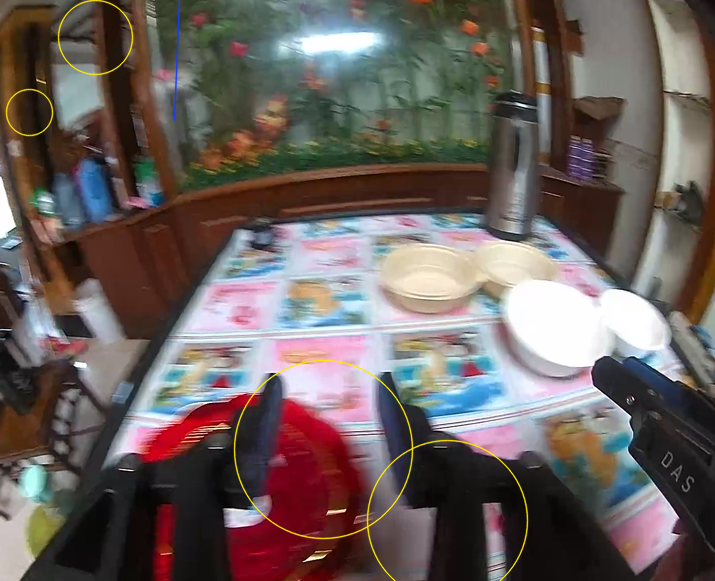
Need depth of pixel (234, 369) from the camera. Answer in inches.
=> 13.9 in
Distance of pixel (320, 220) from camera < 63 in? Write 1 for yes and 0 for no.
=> 1
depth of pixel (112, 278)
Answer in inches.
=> 51.5 in
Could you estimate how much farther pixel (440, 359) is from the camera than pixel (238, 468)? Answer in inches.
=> 11.2 in
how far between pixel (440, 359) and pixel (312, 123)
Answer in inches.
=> 49.2 in
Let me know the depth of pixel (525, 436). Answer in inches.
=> 9.9 in
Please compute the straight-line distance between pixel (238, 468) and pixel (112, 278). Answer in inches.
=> 70.8 in
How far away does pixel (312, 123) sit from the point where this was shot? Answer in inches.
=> 48.9 in
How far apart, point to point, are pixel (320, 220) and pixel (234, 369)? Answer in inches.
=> 18.7 in
